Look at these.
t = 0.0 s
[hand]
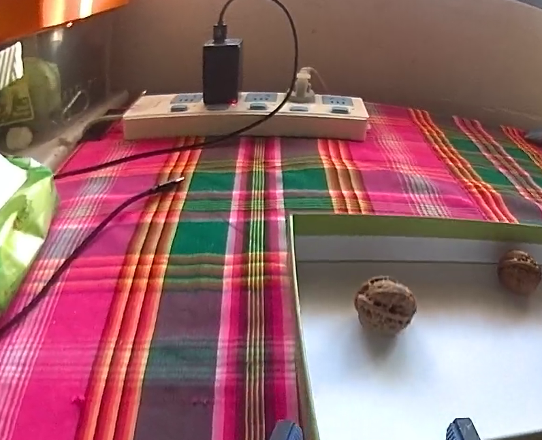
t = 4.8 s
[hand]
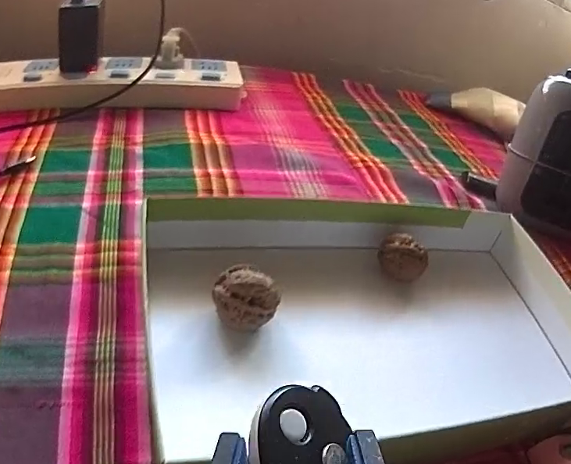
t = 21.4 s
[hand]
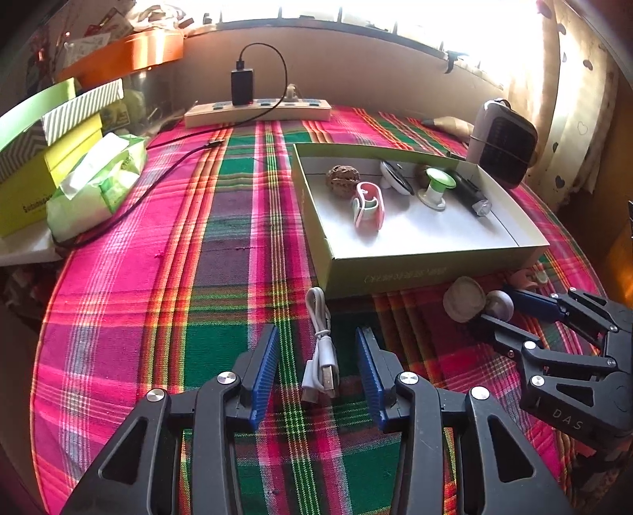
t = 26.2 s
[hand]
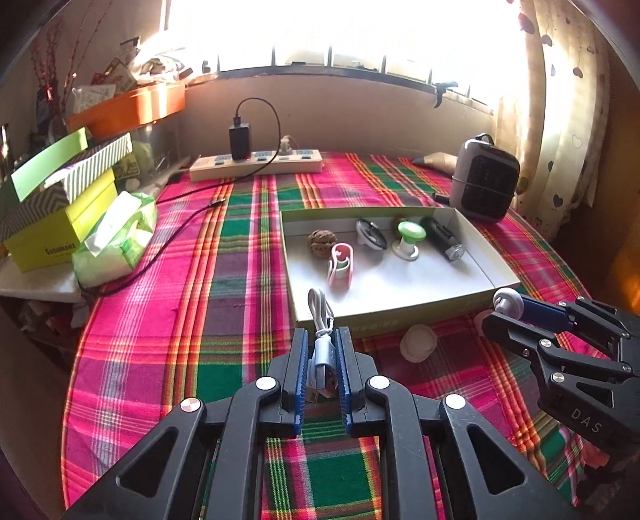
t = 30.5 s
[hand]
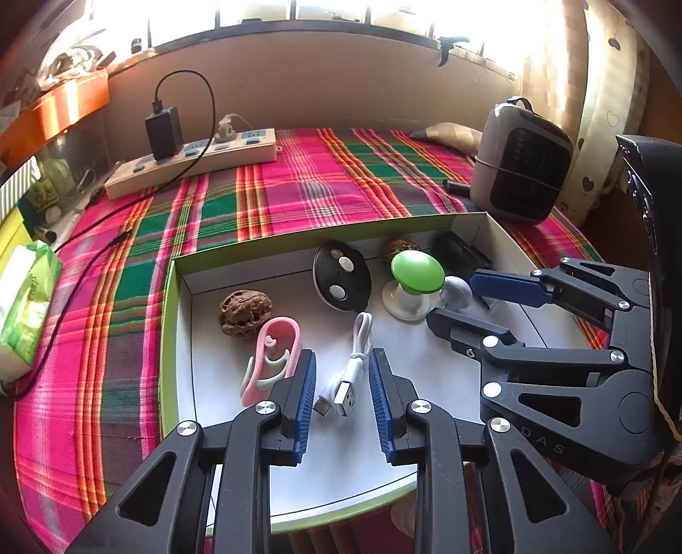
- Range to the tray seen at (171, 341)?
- 10.9 cm
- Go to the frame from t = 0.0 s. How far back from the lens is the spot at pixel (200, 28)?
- 55.6 cm
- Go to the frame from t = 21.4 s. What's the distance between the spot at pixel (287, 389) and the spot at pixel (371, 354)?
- 4.7 cm
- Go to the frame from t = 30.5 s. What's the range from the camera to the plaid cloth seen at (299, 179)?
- 26.7 cm
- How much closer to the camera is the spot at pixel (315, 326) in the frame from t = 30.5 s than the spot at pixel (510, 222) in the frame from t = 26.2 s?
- 22.9 cm
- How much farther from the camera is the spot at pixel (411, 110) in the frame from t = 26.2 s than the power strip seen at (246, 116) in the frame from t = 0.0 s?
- 11.0 cm
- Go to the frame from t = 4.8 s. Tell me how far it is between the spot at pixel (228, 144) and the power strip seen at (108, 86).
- 12.9 cm
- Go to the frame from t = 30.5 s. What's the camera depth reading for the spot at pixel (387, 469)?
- 10.5 cm
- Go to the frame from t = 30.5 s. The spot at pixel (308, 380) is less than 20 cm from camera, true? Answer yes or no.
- yes
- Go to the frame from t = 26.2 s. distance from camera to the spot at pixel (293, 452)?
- 12.9 cm
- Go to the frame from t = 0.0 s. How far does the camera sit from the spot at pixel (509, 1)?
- 48.9 cm
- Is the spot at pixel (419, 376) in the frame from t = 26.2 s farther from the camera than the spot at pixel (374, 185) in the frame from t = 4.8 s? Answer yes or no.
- no
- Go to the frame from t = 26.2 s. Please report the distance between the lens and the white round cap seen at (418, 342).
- 17.4 cm
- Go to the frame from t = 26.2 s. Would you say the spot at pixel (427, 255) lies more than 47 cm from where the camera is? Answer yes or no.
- no
